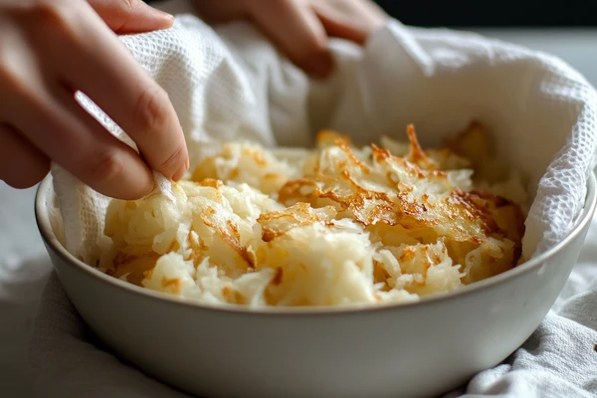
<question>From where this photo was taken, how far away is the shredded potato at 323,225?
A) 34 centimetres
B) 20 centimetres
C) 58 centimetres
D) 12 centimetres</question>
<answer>A) 34 centimetres</answer>
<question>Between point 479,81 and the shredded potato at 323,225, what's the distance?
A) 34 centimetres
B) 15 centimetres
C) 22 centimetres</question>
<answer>B) 15 centimetres</answer>
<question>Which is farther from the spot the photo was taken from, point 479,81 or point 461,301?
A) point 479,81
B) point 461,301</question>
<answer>A) point 479,81</answer>
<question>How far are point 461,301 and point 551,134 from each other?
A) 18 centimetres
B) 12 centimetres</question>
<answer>B) 12 centimetres</answer>
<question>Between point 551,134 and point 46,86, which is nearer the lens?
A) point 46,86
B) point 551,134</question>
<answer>A) point 46,86</answer>
